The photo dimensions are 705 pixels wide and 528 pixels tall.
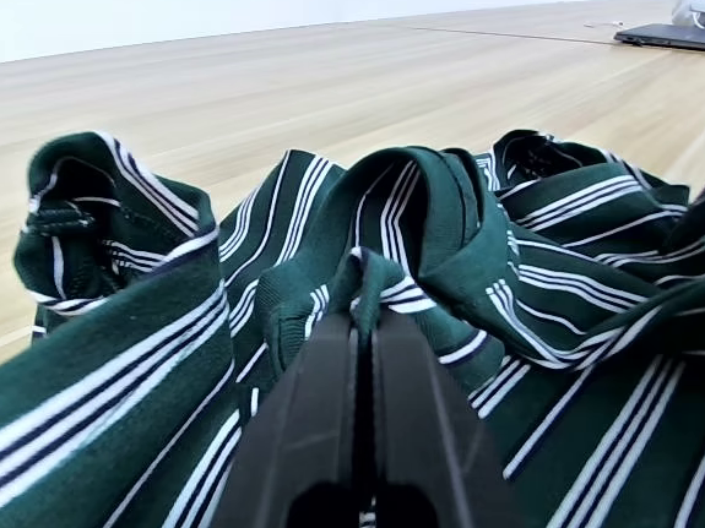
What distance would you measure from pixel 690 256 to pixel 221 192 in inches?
9.79

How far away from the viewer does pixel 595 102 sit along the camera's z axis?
0.384 m

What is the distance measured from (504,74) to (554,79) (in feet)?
0.196

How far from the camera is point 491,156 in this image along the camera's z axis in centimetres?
21.6

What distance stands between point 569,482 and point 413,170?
11.0 centimetres

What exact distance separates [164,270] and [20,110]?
42.7 cm

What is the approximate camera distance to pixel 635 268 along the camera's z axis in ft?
0.524

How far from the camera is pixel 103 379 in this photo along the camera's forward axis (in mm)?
79

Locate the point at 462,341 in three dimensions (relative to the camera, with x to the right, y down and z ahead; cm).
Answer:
(3.2, 2.2, 10.6)

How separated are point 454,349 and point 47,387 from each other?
0.094 metres

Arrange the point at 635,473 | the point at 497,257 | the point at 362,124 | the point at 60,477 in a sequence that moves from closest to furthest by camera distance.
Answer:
the point at 60,477
the point at 635,473
the point at 497,257
the point at 362,124

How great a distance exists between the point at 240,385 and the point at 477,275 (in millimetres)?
87

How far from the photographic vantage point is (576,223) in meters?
0.180

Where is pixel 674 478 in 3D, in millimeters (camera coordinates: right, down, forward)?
(89, 59, 98)

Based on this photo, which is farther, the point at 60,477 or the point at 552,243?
the point at 552,243

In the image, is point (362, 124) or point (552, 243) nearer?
point (552, 243)

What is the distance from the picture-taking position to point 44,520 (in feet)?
0.224

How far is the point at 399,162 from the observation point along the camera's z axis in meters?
0.139

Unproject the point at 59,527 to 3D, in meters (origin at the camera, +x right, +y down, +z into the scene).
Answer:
(-0.057, 0.051, 0.070)

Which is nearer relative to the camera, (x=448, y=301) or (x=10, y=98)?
(x=448, y=301)

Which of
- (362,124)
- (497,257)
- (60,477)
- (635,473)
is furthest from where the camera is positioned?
(362,124)

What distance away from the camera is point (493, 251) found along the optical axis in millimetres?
139

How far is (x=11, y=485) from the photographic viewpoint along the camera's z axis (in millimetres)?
65
